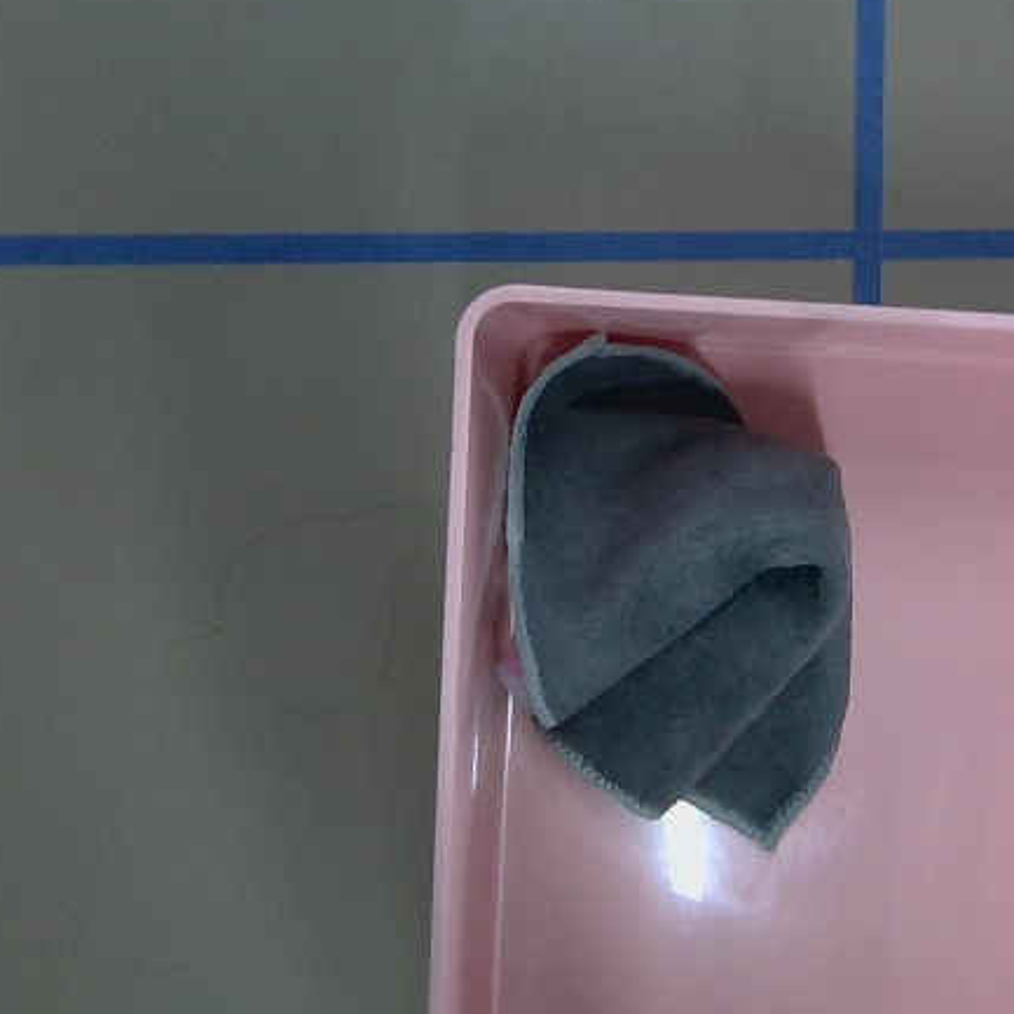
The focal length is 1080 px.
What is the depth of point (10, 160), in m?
0.36
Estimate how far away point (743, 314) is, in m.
0.29
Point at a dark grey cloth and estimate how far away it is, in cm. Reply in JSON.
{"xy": [675, 539], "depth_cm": 33.0}
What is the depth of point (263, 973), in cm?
39.4
